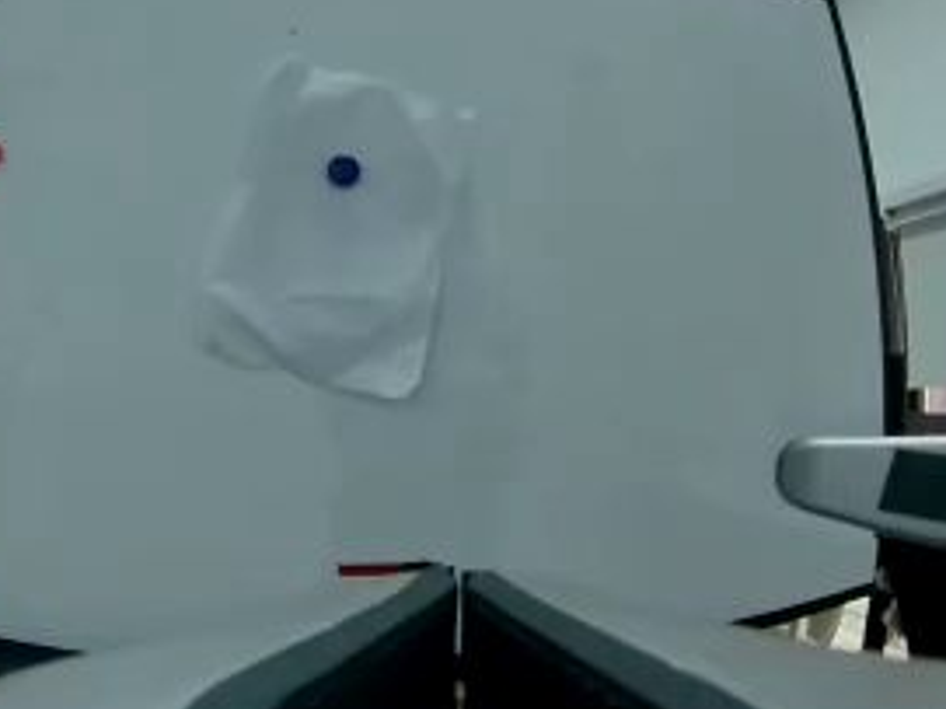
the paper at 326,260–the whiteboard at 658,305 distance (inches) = 13.1
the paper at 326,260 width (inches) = 7.9
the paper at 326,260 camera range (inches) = 18.4
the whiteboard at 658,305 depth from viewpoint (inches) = 20.6
